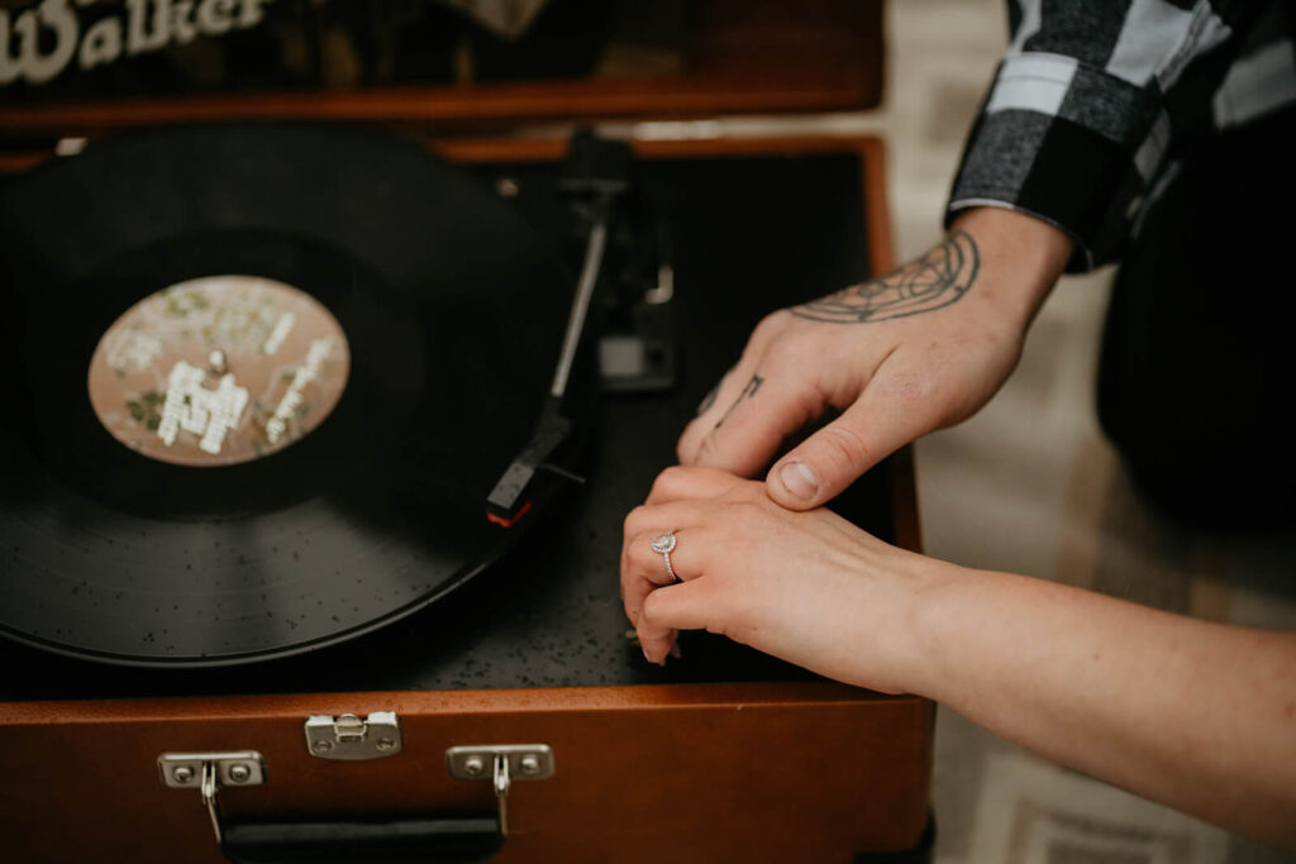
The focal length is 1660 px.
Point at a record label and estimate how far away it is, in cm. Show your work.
Pixel: (218, 371)
Edge pixels: (91, 391), (347, 347)
Apparent size = sqrt((347 - 91)^2 + (391 - 347)^2) = 260 px
True size ≈ 10.0 cm
Distance = focal length * true size / apparent size = 1660 * 10.0 / 260 = 63.8 cm
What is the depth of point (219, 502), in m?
0.591
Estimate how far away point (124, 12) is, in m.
0.710
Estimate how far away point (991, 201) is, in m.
0.644
